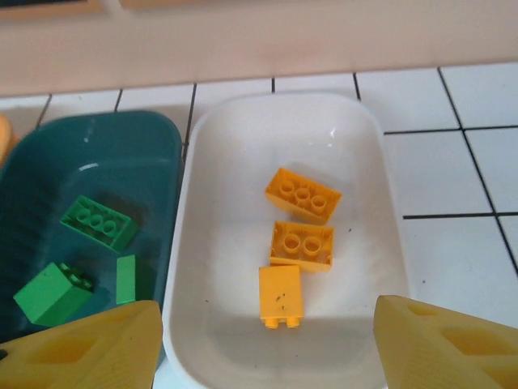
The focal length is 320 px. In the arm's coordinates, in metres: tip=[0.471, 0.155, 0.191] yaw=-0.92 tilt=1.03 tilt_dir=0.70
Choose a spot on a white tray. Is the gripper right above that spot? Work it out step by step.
White tray: pixel (218, 243)
Spot straight below the gripper: (286, 366)
Offset right in the image ≈ -0.056 m
Offset up in the image ≈ 0.102 m
Image right, in the arm's axes = (cos(yaw), sin(yaw)) = (cos(-0.92), sin(-0.92)) = (0.606, -0.796)
Image up, in the arm's axes = (-sin(yaw), cos(yaw)) = (0.796, 0.606)
Move = offset right · image right + offset up · image up = -0.056 · (0.606, -0.796) + 0.102 · (0.796, 0.606) = (0.047, 0.106) m
New position = tip + move = (0.471, 0.155) + (0.047, 0.106) = (0.518, 0.261) m
Distance to move = √(0.047² + 0.106²) = 0.116 m
Lined up (within 0.02 m)? 0.116 ≥ 0.02, so no
